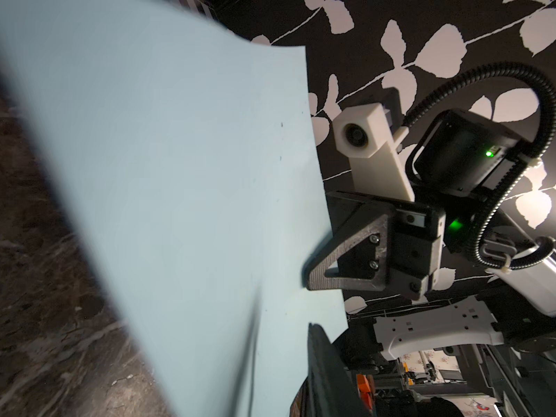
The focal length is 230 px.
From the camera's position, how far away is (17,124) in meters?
0.161

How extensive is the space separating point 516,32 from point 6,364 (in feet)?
2.904

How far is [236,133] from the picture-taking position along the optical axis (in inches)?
2.62

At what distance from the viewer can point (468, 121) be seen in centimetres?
17.6

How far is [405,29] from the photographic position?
0.536 m

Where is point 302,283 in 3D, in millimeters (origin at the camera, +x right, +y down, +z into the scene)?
(16, 45, 153)

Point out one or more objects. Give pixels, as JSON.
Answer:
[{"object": "sheet", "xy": [166, 180]}]

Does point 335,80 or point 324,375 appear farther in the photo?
point 335,80

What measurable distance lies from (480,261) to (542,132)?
11.2cm

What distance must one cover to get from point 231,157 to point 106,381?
19.9cm

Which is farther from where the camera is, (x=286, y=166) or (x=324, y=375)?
(x=286, y=166)

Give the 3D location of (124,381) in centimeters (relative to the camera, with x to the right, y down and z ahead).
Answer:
(-11.6, 12.3, 18.1)

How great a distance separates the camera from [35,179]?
0.162 m

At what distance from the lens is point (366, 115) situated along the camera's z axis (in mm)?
148

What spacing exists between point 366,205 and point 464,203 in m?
0.124

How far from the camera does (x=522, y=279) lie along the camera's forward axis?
274 mm

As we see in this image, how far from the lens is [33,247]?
15.2 centimetres

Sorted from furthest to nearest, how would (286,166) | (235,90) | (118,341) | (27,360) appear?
(118,341) > (27,360) > (286,166) > (235,90)
